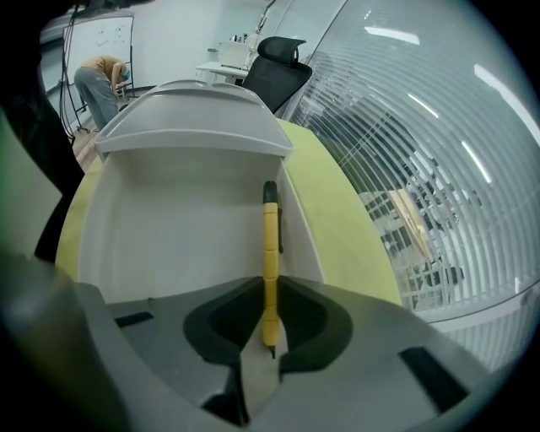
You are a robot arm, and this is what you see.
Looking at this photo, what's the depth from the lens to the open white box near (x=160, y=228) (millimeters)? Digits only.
114
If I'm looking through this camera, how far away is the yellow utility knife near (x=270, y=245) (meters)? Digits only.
0.105
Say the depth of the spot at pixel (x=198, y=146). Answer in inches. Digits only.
3.4
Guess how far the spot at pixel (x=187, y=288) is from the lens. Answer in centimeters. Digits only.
10.2
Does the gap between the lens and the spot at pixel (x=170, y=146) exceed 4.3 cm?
yes
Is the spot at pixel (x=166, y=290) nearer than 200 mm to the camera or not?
yes
